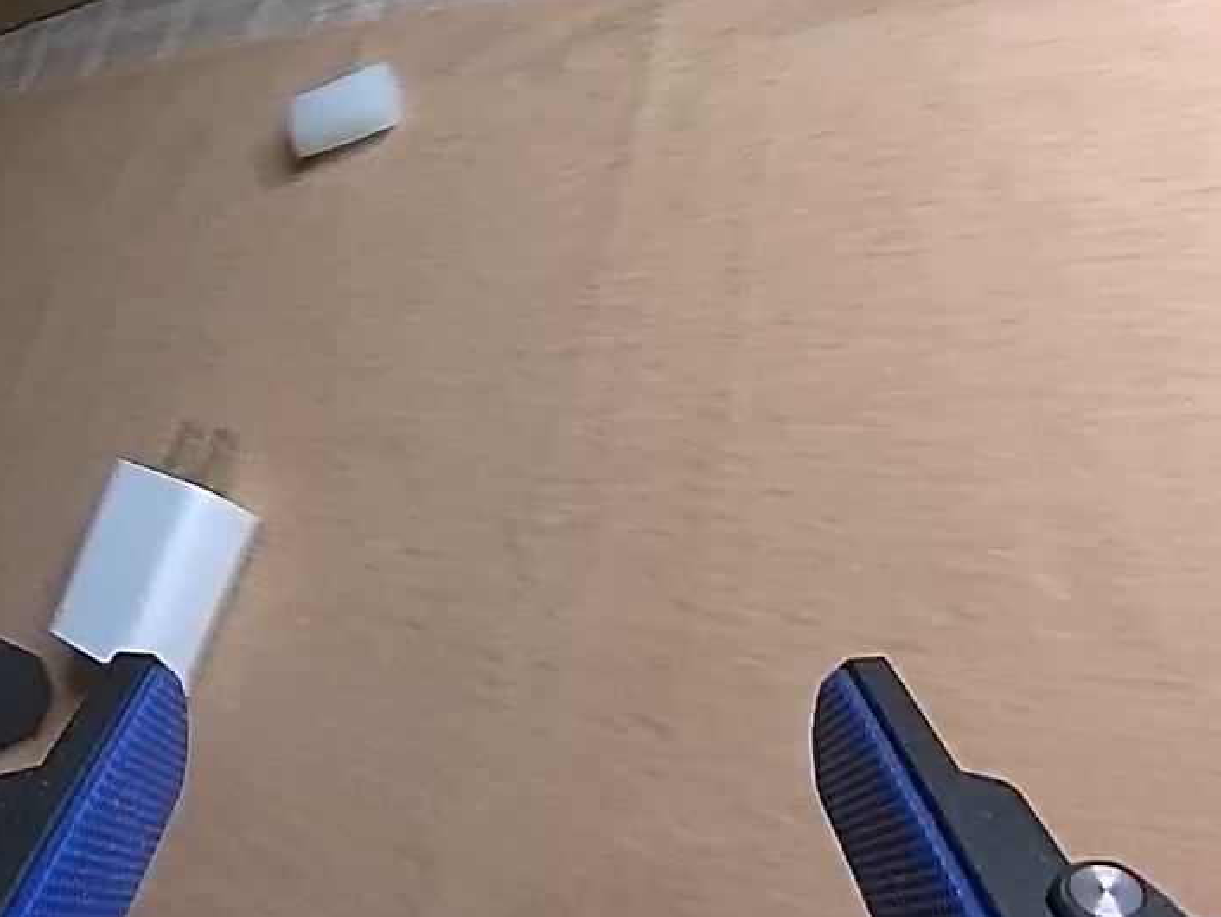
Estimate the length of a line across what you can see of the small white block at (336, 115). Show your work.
Actual span ~ 3.2 cm
Edge pixels: (286, 134), (401, 91)
Apparent span = sqrt((401 - 286)**2 + (134 - 91)**2) = 123 px
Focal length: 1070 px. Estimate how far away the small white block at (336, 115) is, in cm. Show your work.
Depth = focal length * actual span / apparent span = 1070 * 3.2 / 123 = 27.8 cm
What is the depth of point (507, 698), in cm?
18.5
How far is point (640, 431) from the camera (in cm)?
19.7
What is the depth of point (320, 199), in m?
0.265
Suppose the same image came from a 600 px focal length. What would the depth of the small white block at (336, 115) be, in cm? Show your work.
Depth = focal length * actual span / apparent span = 600 * 3.2 / 123 = 15.6 cm
